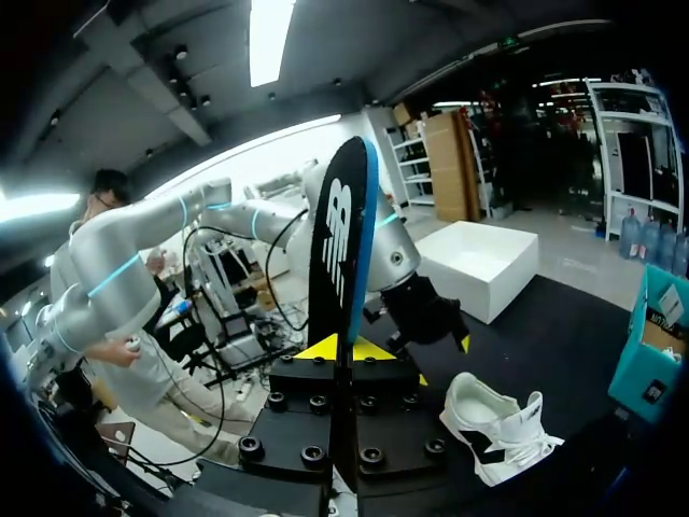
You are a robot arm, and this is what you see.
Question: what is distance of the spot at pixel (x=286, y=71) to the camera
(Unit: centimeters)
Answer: ~295 centimeters

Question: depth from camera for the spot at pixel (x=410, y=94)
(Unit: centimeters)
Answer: ~389 centimeters

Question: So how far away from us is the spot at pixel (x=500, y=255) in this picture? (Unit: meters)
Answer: ~0.54 meters

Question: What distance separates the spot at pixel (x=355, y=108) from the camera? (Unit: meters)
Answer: ~4.52 meters

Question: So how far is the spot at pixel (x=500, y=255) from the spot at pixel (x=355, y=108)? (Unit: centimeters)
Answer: ~524 centimeters

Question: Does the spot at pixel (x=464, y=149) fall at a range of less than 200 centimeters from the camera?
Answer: Nope

